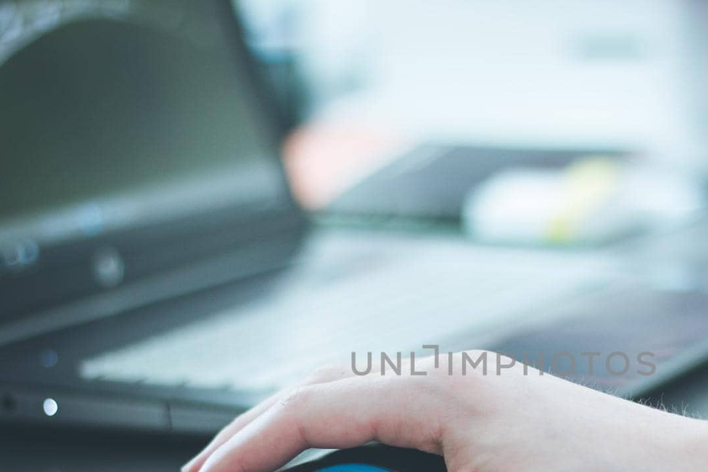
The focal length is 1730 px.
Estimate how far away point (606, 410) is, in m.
0.584
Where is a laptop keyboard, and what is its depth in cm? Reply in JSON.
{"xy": [347, 324], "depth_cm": 78.6}
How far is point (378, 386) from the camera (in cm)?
57.2
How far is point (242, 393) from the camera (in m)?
0.675
